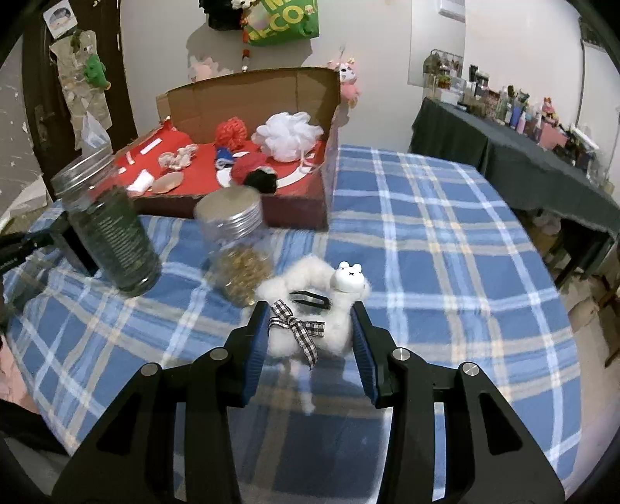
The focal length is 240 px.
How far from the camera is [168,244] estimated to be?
0.728 ft

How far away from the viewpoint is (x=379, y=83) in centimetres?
95.7

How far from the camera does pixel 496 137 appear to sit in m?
0.493

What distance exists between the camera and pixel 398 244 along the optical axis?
0.710 ft

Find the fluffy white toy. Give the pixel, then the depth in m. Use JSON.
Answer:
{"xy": [305, 310], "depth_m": 0.122}

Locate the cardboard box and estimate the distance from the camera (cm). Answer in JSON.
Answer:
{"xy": [240, 97], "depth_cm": 37.2}

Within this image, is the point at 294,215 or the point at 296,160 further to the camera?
the point at 296,160

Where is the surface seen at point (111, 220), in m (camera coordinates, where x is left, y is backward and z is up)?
(0.146, -0.132, 0.020)

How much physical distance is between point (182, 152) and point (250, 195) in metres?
0.316

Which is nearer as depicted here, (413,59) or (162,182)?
(162,182)

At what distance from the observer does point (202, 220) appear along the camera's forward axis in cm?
12.7

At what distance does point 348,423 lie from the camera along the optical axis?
0.358 ft

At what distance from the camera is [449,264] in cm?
19.4

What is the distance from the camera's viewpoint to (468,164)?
0.587 m

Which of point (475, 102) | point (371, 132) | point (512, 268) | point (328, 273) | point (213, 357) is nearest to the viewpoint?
point (213, 357)

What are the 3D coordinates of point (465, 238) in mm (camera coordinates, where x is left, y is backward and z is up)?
(-170, -218, 10)

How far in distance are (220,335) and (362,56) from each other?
126.7cm

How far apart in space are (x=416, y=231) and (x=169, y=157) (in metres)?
0.375

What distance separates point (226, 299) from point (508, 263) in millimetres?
273
